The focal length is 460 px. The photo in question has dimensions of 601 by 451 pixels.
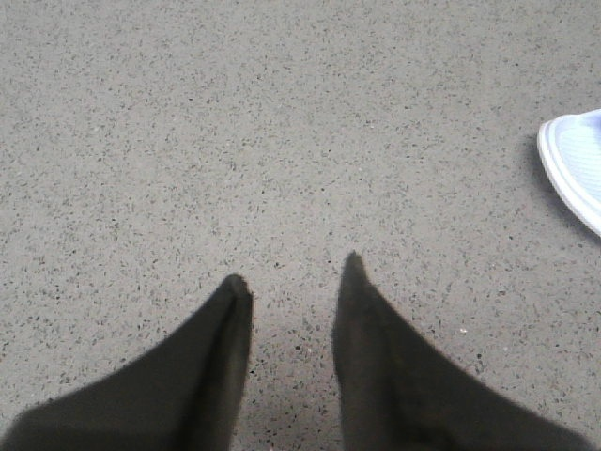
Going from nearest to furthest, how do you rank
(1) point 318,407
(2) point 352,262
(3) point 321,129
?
(2) point 352,262
(1) point 318,407
(3) point 321,129

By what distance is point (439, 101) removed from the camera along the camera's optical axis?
13.72 inches

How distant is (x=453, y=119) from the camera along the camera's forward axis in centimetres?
34.0

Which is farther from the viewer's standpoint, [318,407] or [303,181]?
[303,181]

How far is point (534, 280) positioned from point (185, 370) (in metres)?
0.263

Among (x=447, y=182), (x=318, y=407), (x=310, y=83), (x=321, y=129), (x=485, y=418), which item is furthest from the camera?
(x=310, y=83)

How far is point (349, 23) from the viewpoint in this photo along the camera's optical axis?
1.285 ft

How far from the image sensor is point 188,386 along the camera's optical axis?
0.069 metres

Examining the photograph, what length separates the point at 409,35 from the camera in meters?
0.382

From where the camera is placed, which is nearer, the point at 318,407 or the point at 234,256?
the point at 318,407

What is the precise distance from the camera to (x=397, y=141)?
33.3 cm

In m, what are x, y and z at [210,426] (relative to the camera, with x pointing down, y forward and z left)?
(0.036, 0.076, 0.015)

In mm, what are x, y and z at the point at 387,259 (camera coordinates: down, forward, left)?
(35, 291, -54)

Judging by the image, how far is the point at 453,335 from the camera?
26.8cm

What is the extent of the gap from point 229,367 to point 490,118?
0.306 meters

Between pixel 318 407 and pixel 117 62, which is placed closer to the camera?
pixel 318 407

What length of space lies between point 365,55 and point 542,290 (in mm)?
217

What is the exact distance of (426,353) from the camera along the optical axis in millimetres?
83

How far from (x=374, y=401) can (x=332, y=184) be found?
0.785 feet

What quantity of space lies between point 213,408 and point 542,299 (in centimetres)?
25.4

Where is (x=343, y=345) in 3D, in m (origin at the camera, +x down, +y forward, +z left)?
(0.033, 0.109, -0.010)

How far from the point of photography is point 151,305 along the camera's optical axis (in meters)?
0.282

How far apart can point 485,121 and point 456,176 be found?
0.054 m
